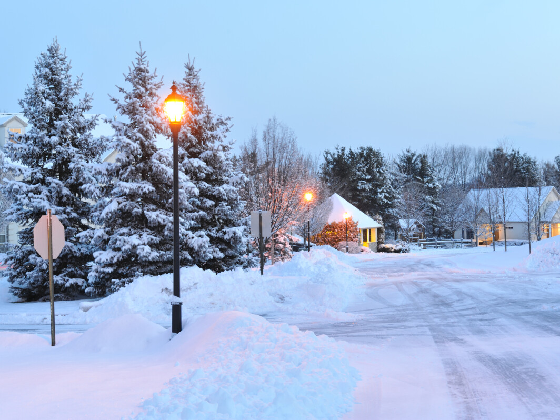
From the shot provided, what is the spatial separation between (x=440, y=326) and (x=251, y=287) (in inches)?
271

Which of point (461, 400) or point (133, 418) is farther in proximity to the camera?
point (461, 400)

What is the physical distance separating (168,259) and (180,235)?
106 cm

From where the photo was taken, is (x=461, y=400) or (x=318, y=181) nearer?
(x=461, y=400)

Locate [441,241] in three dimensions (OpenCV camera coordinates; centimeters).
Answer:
(1858, 361, 5099)

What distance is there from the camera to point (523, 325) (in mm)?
10295

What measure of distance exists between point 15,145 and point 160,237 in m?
6.97

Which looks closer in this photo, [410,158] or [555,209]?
[555,209]

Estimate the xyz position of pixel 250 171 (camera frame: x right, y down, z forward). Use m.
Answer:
(-1.68, -2.16, 25.21)

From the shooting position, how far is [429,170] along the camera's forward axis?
58.6 meters

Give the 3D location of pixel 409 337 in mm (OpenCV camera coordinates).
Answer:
(2800, 2743, 9563)

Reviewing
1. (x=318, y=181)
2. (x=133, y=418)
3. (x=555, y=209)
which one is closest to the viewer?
(x=133, y=418)

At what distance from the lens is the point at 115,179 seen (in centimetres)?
1747

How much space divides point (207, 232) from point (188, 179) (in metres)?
2.68

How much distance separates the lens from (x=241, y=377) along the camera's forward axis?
18.2 ft

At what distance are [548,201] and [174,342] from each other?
5301cm

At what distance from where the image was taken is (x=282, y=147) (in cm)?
2569

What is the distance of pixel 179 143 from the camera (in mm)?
20302

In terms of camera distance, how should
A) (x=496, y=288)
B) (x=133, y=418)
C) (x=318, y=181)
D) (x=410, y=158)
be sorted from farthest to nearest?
(x=410, y=158) > (x=318, y=181) > (x=496, y=288) > (x=133, y=418)

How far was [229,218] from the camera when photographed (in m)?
20.0

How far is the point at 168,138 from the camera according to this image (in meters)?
19.0

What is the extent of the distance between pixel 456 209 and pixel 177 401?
5226cm

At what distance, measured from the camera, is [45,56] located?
1853 centimetres
